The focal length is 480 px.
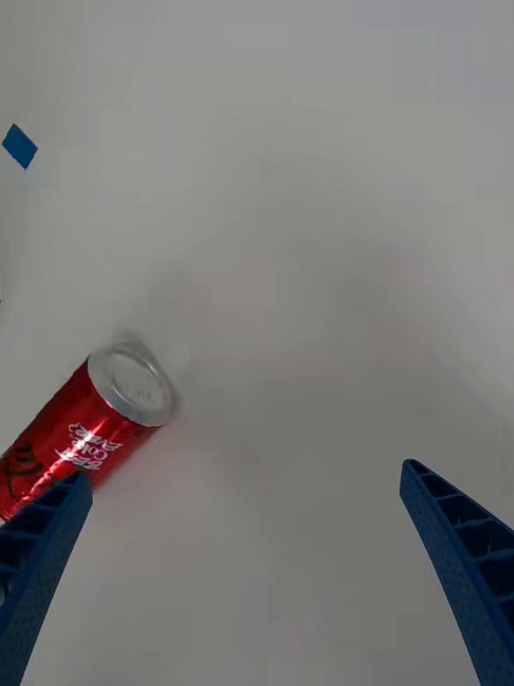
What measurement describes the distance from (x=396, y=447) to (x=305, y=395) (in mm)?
49

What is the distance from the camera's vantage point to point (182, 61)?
0.921 feet

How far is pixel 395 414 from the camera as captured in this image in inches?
8.50

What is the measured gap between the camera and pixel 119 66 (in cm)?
30.2

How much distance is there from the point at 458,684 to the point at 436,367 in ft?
0.430

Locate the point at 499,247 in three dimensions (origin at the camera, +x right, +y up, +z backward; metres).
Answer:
(0.102, 0.040, -0.202)

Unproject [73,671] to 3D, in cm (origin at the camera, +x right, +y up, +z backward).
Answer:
(-11.2, -20.1, -28.7)

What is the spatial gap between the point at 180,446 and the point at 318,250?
0.129 metres

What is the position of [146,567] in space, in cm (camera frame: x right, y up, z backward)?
(-6.3, -12.7, -26.9)

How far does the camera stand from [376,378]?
22.0 centimetres

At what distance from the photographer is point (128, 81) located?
298mm

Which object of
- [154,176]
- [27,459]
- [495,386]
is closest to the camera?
[495,386]

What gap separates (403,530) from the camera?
21.1 cm

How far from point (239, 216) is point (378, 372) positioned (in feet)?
0.363

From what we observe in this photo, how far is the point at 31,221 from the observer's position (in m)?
0.329

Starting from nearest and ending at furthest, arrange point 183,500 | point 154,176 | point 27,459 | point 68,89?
point 27,459
point 183,500
point 154,176
point 68,89

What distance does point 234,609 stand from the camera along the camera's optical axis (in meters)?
0.244

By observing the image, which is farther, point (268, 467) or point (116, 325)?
point (116, 325)

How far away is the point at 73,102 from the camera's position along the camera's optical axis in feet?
1.045

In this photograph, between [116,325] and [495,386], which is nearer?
[495,386]

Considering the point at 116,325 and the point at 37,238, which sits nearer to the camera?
the point at 116,325

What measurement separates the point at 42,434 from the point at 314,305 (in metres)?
0.151

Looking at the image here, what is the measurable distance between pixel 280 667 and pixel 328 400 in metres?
0.132
